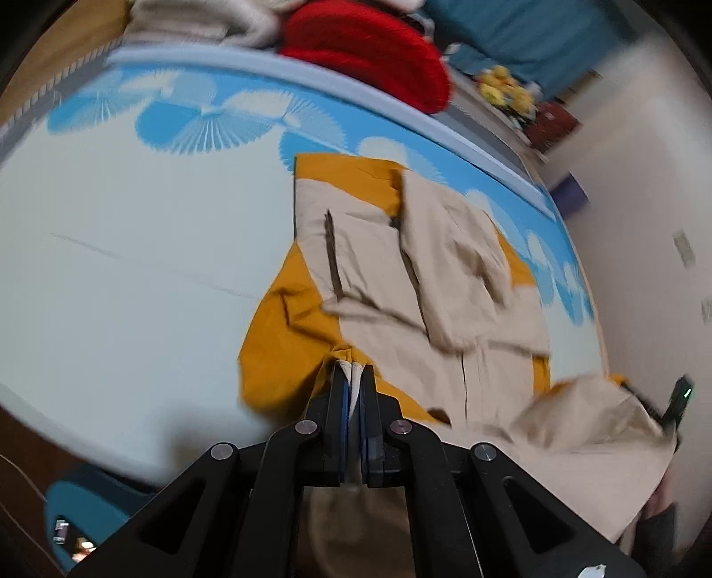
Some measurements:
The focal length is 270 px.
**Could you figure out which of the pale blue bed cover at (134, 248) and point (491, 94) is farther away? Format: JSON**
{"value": "point (491, 94)"}

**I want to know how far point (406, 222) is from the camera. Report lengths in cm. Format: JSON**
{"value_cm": 42.0}

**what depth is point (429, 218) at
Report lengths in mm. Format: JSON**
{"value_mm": 445}

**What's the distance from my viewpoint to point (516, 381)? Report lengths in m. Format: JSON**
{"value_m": 0.434}

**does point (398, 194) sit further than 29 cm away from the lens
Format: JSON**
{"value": true}

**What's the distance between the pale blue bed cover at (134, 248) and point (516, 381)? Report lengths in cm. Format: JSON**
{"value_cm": 63.2}

